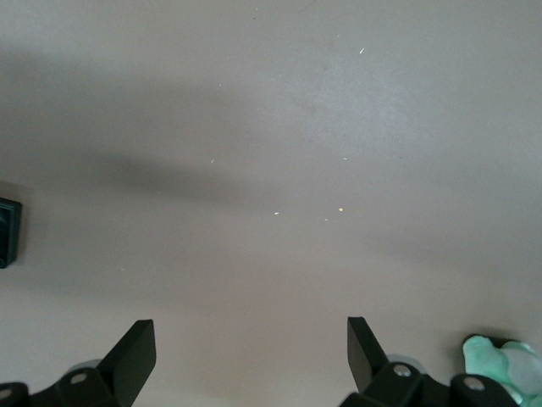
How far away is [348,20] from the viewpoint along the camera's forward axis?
1.121 ft

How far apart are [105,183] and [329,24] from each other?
0.304 meters

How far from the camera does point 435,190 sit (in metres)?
0.408

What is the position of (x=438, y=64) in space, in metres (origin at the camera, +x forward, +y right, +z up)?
(0.361, 0.184, 0.157)

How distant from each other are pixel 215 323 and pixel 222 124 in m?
0.265

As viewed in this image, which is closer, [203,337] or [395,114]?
[395,114]

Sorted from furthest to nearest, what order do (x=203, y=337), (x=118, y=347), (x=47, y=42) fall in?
(x=203, y=337) > (x=47, y=42) > (x=118, y=347)

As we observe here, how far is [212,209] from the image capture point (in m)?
0.396

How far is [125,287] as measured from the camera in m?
0.420

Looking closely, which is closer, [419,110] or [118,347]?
[118,347]

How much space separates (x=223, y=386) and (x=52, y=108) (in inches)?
16.81

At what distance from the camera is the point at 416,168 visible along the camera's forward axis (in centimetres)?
39.7

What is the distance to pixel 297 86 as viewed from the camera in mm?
359

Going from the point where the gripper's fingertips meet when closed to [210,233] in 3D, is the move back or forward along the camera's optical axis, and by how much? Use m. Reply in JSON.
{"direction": "forward", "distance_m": 0.242}

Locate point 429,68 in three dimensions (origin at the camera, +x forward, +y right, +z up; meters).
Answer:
(0.362, 0.175, 0.152)

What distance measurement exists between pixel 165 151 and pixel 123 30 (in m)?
0.128

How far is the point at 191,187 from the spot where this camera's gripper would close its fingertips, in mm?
251

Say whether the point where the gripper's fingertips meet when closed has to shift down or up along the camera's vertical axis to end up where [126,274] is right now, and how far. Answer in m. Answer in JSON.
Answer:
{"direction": "down", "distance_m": 0.028}

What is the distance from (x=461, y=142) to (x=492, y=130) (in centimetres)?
4.0

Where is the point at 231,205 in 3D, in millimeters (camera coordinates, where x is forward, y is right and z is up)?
(396, -50, -1)

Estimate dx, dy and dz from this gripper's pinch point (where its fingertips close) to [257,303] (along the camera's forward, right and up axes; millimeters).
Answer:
(277, -11, -72)

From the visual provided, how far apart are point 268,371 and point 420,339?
228 mm

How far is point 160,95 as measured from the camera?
352mm

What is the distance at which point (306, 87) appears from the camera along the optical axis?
0.360 m

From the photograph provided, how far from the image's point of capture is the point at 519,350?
46.2 centimetres

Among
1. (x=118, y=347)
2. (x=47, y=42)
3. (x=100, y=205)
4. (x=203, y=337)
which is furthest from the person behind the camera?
(x=203, y=337)

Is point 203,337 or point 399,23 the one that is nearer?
point 399,23
